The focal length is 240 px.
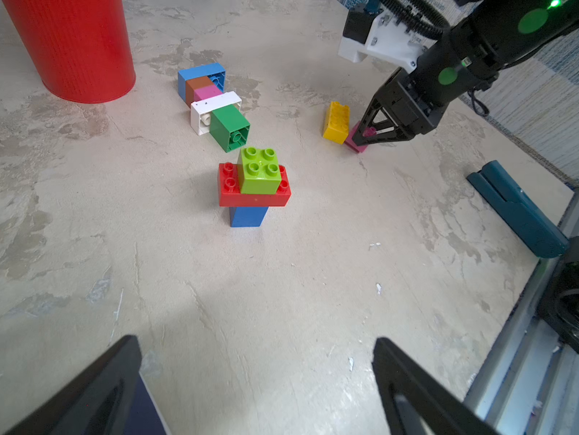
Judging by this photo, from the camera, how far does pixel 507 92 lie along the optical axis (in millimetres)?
590

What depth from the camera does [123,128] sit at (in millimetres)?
258

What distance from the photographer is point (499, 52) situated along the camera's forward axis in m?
0.233

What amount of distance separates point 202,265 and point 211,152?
13.2cm

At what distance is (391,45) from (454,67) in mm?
72

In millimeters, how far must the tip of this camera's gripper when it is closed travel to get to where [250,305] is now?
126

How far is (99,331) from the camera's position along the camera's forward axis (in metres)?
0.170

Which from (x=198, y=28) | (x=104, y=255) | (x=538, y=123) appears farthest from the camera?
(x=538, y=123)

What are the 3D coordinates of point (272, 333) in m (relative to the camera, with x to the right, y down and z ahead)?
(-0.016, 0.094, 0.212)

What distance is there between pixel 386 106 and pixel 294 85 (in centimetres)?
16.4

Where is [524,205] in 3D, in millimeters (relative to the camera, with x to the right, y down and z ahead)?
(324, -16, 379)

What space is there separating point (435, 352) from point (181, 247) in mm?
264

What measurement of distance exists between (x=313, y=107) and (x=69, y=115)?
32.5cm

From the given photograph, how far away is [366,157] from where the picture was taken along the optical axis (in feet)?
1.221

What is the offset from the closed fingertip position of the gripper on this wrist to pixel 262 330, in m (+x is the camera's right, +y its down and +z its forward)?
(-0.013, 0.043, 0.115)

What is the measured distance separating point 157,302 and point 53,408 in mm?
147

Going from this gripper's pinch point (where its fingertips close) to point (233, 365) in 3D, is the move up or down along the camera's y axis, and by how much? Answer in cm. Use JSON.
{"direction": "down", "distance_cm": 6.1}

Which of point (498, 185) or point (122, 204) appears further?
point (498, 185)

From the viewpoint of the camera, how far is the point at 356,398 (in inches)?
8.31

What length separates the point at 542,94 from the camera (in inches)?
22.01

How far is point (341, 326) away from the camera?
0.776 feet

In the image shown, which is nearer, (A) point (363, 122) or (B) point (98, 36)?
(B) point (98, 36)

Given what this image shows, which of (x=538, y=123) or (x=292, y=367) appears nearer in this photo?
(x=292, y=367)

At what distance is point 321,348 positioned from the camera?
0.723ft

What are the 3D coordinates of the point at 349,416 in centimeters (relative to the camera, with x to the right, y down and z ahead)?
(4.6, 14.7, 20.3)

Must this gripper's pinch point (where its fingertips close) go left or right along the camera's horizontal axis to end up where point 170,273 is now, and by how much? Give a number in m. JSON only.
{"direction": "left", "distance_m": 0.095}

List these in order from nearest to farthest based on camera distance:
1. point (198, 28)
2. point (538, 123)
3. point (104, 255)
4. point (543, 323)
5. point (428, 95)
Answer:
point (104, 255) < point (428, 95) < point (543, 323) < point (198, 28) < point (538, 123)
